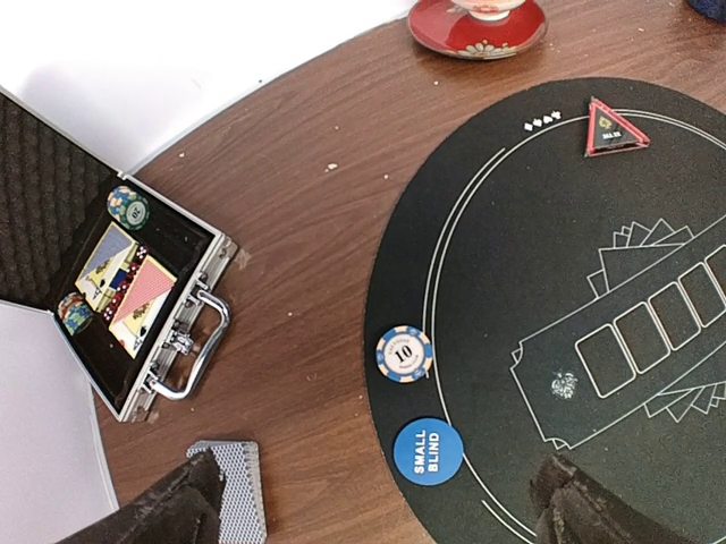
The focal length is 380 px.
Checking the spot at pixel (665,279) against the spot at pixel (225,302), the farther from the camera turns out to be the spot at pixel (225,302).
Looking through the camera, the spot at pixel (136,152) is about 17.4 inches away.
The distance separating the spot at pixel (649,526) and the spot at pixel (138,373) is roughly 14.4 inches.
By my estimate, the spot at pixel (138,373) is 11.7 inches from the camera.
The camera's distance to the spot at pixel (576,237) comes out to 10.5 inches.
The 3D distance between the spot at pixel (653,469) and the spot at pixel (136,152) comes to 26.1 inches.
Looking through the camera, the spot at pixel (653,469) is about 7.9 inches away.
